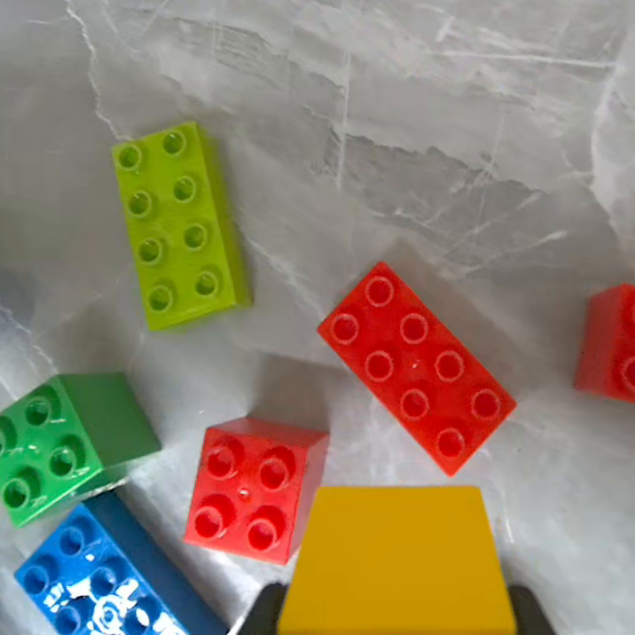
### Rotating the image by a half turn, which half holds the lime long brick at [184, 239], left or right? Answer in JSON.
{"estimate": "right"}

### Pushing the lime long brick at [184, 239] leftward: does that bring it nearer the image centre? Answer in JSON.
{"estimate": "no"}

